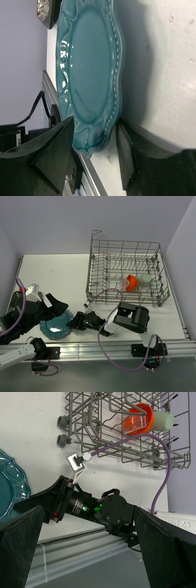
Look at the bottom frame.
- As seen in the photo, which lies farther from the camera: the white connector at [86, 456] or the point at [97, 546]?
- The point at [97, 546].
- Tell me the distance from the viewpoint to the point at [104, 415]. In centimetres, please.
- About 55cm.
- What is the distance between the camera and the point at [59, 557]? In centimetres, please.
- About 42cm.
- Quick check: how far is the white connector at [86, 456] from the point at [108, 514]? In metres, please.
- About 0.14m.
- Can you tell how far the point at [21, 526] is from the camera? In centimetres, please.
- About 10cm.
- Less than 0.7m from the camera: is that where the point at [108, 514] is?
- Yes.
